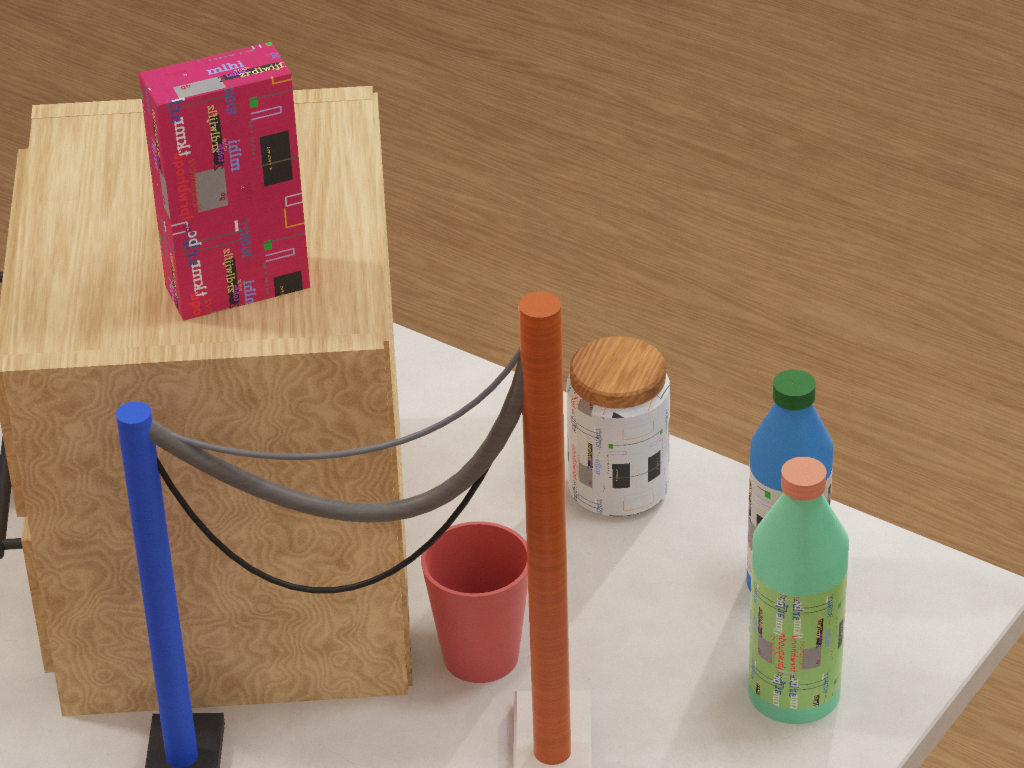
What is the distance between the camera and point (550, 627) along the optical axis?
6.488ft

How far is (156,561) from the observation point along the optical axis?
1.95m

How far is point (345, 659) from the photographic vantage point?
2113mm

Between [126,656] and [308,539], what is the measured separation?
0.552ft

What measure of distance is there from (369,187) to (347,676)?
349mm

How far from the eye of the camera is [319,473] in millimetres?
2002

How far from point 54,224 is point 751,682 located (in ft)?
1.92

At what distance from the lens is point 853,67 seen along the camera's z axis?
385.0cm

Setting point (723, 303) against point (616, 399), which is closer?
point (616, 399)

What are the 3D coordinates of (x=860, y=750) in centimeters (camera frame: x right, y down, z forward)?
(24.4, 25.6, 208.3)

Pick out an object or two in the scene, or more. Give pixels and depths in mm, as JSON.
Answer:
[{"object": "bottle", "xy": [798, 600], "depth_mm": 2029}, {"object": "cup", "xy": [478, 598], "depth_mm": 2077}]

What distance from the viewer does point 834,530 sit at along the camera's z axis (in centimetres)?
201.8

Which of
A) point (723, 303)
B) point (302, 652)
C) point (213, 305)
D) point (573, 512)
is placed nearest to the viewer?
point (213, 305)

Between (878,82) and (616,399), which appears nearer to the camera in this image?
(616,399)

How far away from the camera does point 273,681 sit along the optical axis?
2122mm

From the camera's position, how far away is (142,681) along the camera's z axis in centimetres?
211.4

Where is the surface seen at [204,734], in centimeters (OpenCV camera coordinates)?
(-21.6, 24.6, 209.2)

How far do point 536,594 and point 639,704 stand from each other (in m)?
0.20
